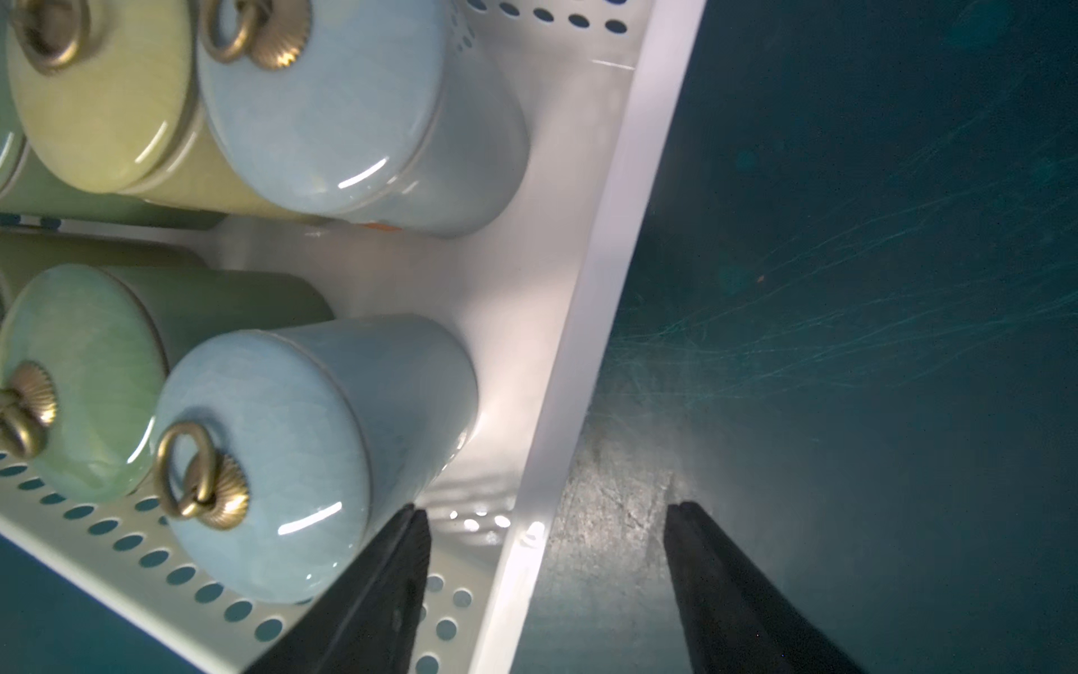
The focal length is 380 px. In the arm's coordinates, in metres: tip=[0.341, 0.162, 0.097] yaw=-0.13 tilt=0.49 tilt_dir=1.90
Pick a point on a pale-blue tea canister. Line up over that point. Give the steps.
Pale-blue tea canister: pixel (312, 422)
Going straight down, the gripper lands at: (544, 530)
Error right in the image ~ -0.060 m
Error up in the image ~ 0.025 m
Image right, in the arm's axes = (cos(yaw), sin(yaw)) = (cos(-0.13), sin(-0.13)) = (0.992, -0.130)
Image up, in the arm's axes = (-sin(yaw), cos(yaw)) = (0.130, 0.992)
Move = error right * image right + error up * image up = -0.060 * (0.992, -0.130) + 0.025 * (0.130, 0.992) = (-0.056, 0.033) m
New position = tip + move = (0.341, 0.162) + (-0.056, 0.033) = (0.285, 0.195) m
Distance to move = sqrt((-0.056)**2 + 0.033**2) = 0.065 m
Already lined up (within 0.02 m)? 0.065 >= 0.02, so no
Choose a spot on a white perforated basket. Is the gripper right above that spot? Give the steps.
White perforated basket: pixel (522, 286)
Going straight down, the gripper lands at: (544, 530)
Error right in the image ~ -0.026 m
Error up in the image ~ 0.063 m
Image right, in the arm's axes = (cos(yaw), sin(yaw)) = (cos(-0.13), sin(-0.13)) = (0.992, -0.130)
Image up, in the arm's axes = (-sin(yaw), cos(yaw)) = (0.130, 0.992)
Move = error right * image right + error up * image up = -0.026 * (0.992, -0.130) + 0.063 * (0.130, 0.992) = (-0.018, 0.066) m
New position = tip + move = (0.341, 0.162) + (-0.018, 0.066) = (0.323, 0.228) m
Distance to move = sqrt((-0.018)**2 + 0.066**2) = 0.068 m
Lined up (within 0.02 m)? 0.068 >= 0.02, so no
